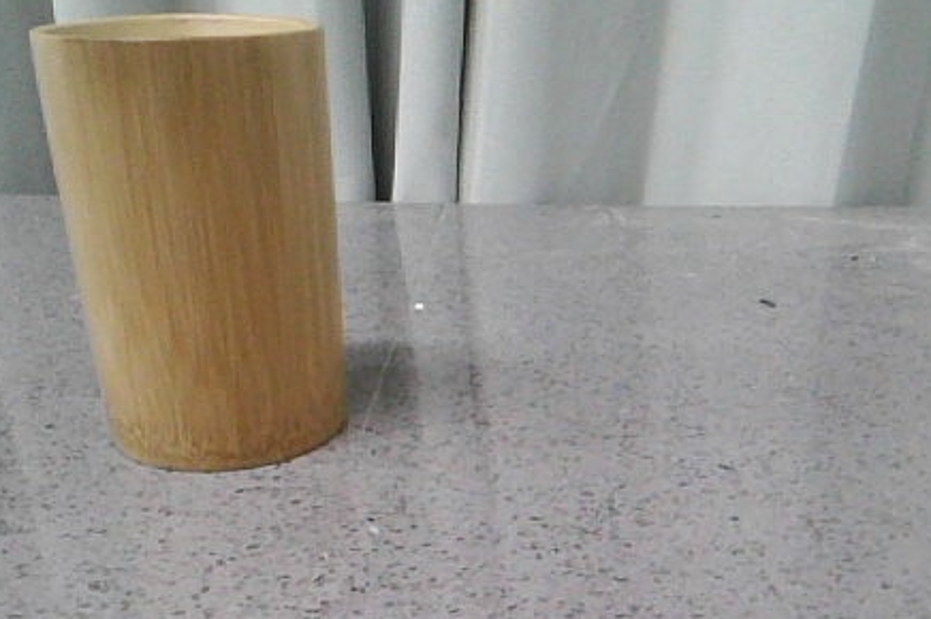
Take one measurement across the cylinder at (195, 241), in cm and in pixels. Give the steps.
True span ~ 7.9 cm
Edges: (71, 252), (337, 230)
Apparent span = sqrt((337 - 71)**2 + (252 - 230)**2) = 267 px
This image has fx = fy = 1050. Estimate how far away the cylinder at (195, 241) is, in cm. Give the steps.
Distance from the camera = focal length * true span / apparent span = 1050 * 7.9 / 267 = 31.1 cm
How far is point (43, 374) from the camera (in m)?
0.409
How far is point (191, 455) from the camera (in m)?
0.332
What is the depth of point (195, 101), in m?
0.284
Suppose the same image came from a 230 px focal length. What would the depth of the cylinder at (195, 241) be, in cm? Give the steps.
Distance from the camera = focal length * true span / apparent span = 230 * 7.9 / 267 = 6.8 cm
